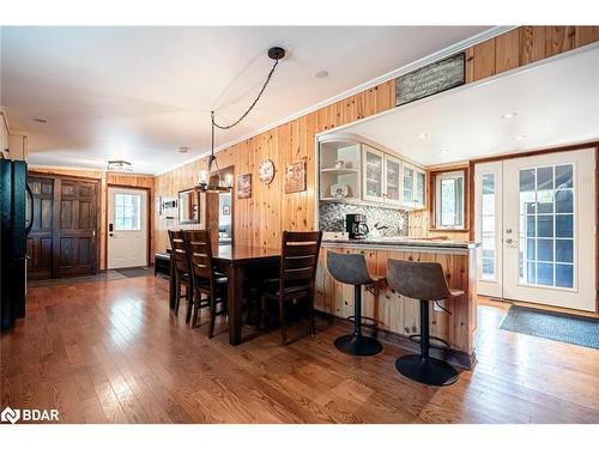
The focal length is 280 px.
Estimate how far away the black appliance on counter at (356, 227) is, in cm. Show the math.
Endpoints: (356, 213), (356, 239)
Actual span ≈ 28.3 cm
Span in pixels = 239 − 213 = 26 px
Depth = focal length × actual span ÷ span in pixels = 280 × 28.3 ÷ 26 = 304.8 cm
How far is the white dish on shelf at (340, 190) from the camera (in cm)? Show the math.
Endpoints: (330, 190), (349, 190)
Actual span ≈ 21.6 cm
Span in pixels = 349 − 330 = 19 px
Depth = focal length × actual span ÷ span in pixels = 280 × 21.6 ÷ 19 = 318.3 cm
